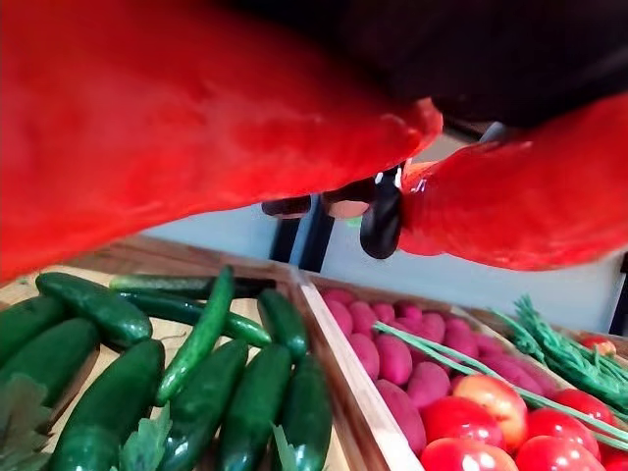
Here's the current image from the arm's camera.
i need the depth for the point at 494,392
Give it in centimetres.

Its depth is about 26.2 cm.

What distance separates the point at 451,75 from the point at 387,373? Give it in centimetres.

I'd say 29.5 cm.

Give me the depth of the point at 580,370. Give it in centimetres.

It's roughly 36.6 cm from the lens.

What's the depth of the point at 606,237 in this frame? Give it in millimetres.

Close to 66 mm.

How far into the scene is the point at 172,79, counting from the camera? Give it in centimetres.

Close to 5.0 cm.

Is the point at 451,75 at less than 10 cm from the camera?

Yep

